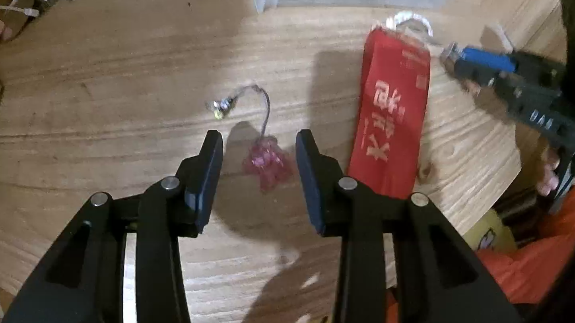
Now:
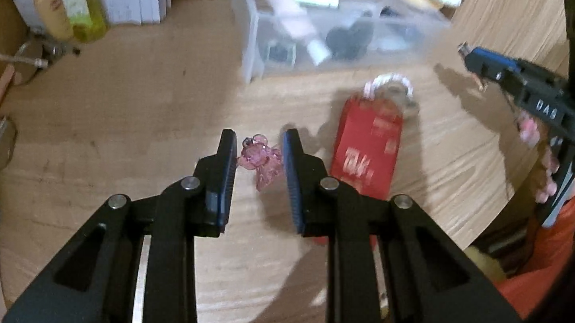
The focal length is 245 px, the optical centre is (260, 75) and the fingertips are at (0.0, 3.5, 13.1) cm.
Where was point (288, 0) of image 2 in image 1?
out of view
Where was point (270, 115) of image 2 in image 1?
[288, 45]
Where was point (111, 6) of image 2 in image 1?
out of view
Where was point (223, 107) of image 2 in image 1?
[234, 38]
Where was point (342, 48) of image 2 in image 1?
out of view
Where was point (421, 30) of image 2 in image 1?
out of view
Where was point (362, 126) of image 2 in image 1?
[390, 58]
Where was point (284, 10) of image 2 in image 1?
out of view
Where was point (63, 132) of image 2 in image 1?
[53, 79]
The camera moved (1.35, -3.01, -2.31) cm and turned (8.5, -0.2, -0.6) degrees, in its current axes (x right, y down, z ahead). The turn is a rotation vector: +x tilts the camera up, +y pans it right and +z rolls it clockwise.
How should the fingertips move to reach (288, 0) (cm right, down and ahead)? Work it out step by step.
In image 1: out of view, so can't triangulate
Depth ≈ 26.9 cm
Right of the camera ≈ 3.1 cm
Down from the camera ≈ -8.6 cm
From the fingertips = (right, down, depth) - fingertips = (3.1, -8.6, 26.9) - (0.0, 3.5, 13.1) = (3.1, -12.1, 13.8) cm
Between the fingers? no
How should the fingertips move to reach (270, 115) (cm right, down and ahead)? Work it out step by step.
In image 1: (288, 45)
Lens distortion: small
With the camera's turn undone = (288, 45) rotated by (-8.5, 0.2, 0.6) degrees = (289, 82)
Disparity in y = 82 - 115 = -33 px
Pixels from centre = 82 - 75 = 7 px
Depth = (focal length · move down - pixels from centre · move ahead) / disparity = (245 · (-3.01) - 7 · (-2.31)) / (-33) = (-737.45 - (-16.17)) / (-33) = -721.28 / (-33) = 21.9 cm
Right of the camera = (x - centre x) · depth / focal length = (270 - 260) · 21.9 / 245 = 0.9 cm
Down from the camera = (y - centre y) · depth / focal length = (115 - 75) · 21.9 / 245 = 3.6 cm
From the fingertips = (right, down, depth) - fingertips = (0.9, 3.6, 21.9) - (0.0, 3.5, 13.1) = (0.9, 0.1, 8.8) cm
Between the fingers? no
